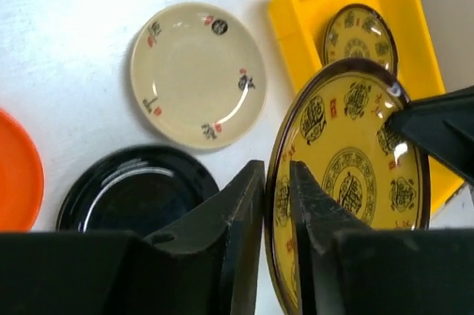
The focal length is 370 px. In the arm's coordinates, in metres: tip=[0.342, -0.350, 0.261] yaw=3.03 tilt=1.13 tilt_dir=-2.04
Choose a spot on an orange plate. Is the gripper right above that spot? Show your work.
Orange plate: at (15, 171)
Spot straight below the gripper: (275, 167)
Gap right in the picture ≈ -0.085 m
Gap up in the picture ≈ -0.001 m
Picture right, in the arm's axes = (cos(yaw), sin(yaw)) = (cos(3.03), sin(3.03)) = (-0.994, 0.111)
Picture up, in the arm's axes = (-sin(yaw), cos(yaw)) = (-0.111, -0.994)
Move = gap right × picture right + gap up × picture up = -0.085 × (-0.994, 0.111) + (-0.001) × (-0.111, -0.994) = (0.085, -0.008) m
Goal = tip + move = (0.342, -0.350) + (0.085, -0.008) = (0.427, -0.358) m
Length of the move = √(0.085² + (-0.008)²) = 0.085 m
Lined up (within 0.02 m)? 0.085 ≥ 0.02, so no
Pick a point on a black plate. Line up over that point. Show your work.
Black plate: at (138, 189)
Spot straight below the gripper: (275, 167)
Gap right in the picture ≈ 0.009 m (as if seen from straight overhead; perspective puts the point's pixel left of the landing spot)
Gap up in the picture ≈ -0.018 m
Picture right, in the arm's axes = (cos(yaw), sin(yaw)) = (cos(3.03), sin(3.03)) = (-0.994, 0.111)
Picture up, in the arm's axes = (-sin(yaw), cos(yaw)) = (-0.111, -0.994)
Move = gap right × picture right + gap up × picture up = 0.009 × (-0.994, 0.111) + (-0.018) × (-0.111, -0.994) = (-0.007, 0.019) m
Goal = tip + move = (0.342, -0.350) + (-0.007, 0.019) = (0.335, -0.331) m
Length of the move = √((-0.007)² + 0.019²) = 0.02025 m
Lined up already (within 0.02 m)? 0.02025 ≥ 0.02, so no
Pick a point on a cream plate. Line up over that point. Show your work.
Cream plate: at (198, 77)
Spot straight below the gripper: (275, 167)
Gap right in the picture ≈ 0.065 m (as if seen from straight overhead; perspective puts the point's pixel left of the landing spot)
Gap up in the picture ≈ 0.099 m
Picture right, in the arm's axes = (cos(yaw), sin(yaw)) = (cos(3.03), sin(3.03)) = (-0.994, 0.111)
Picture up, in the arm's axes = (-sin(yaw), cos(yaw)) = (-0.111, -0.994)
Move = gap right × picture right + gap up × picture up = 0.065 × (-0.994, 0.111) + 0.099 × (-0.111, -0.994) = (-0.076, -0.091) m
Goal = tip + move = (0.342, -0.350) + (-0.076, -0.091) = (0.266, -0.441) m
Length of the move = √((-0.076)² + (-0.091)²) = 0.119 m
Lined up already (within 0.02 m)? 0.119 ≥ 0.02, so no
